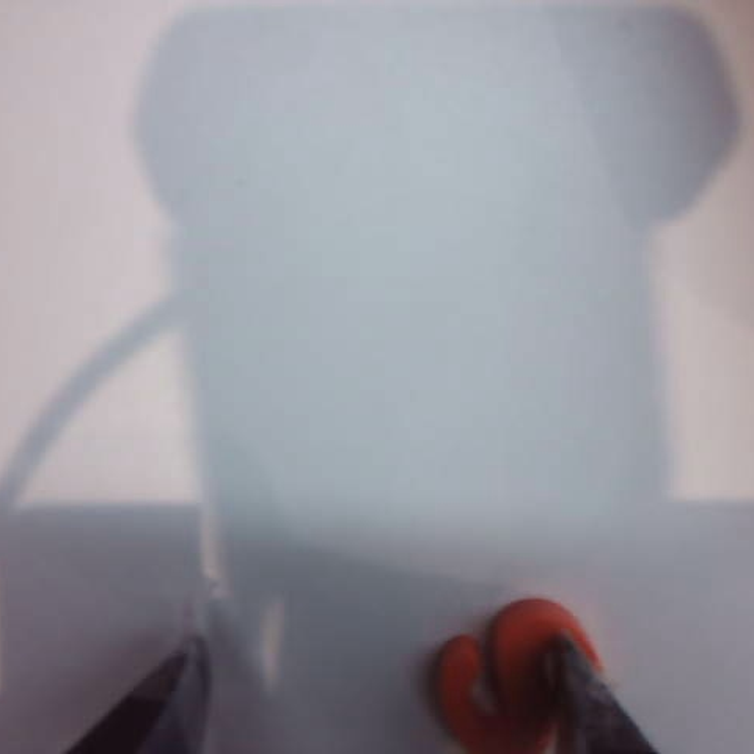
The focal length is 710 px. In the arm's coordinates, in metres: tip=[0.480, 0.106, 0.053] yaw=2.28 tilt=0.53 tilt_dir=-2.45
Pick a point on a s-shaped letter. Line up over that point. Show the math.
S-shaped letter: at (506, 680)
Where the gripper would land: (385, 618)
Offset right in the image ~ 0.018 m
Offset up in the image ~ -0.007 m
Image right, in the arm's axes = (cos(yaw), sin(yaw)) = (cos(2.28), sin(2.28)) = (-0.651, 0.759)
Image up, in the arm's axes = (-sin(yaw), cos(yaw)) = (-0.759, -0.651)
Move = offset right * image right + offset up * image up = 0.018 * (-0.651, 0.759) + (-0.007) * (-0.759, -0.651) = (-0.006, 0.018) m
New position = tip + move = (0.480, 0.106) + (-0.006, 0.018) = (0.474, 0.124) m
Length of the move = sqrt((-0.006)**2 + 0.018**2) = 0.019 m
Already lined up (within 0.02 m)? 0.019 < 0.02, so yes
